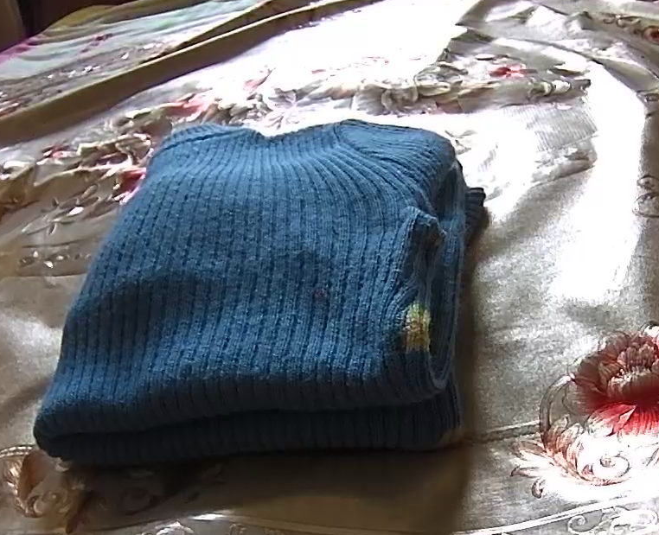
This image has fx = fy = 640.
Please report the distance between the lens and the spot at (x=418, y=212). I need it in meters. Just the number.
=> 0.254
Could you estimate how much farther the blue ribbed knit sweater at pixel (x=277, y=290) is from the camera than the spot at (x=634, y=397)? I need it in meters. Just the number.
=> 0.041
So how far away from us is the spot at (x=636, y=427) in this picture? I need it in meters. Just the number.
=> 0.199
